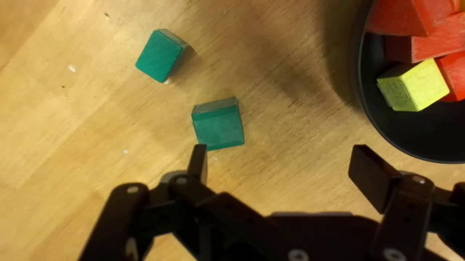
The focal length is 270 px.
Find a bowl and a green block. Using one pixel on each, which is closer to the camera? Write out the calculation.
Bowl: at (432, 139), depth ≈ 22.1 cm
Green block: at (159, 56), depth ≈ 19.9 cm
Compare the depths: 19.9 < 22.1
Closer: green block
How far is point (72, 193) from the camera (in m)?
0.285
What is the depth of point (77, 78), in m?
0.239
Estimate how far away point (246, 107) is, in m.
0.250
